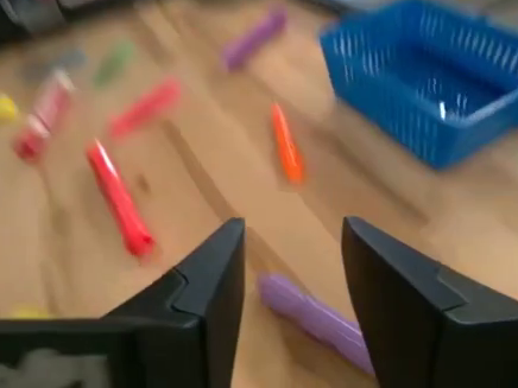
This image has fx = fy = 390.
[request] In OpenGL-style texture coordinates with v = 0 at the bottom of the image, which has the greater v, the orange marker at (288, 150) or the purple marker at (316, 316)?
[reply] the orange marker
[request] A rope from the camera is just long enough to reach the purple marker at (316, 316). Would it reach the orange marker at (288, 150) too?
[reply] no
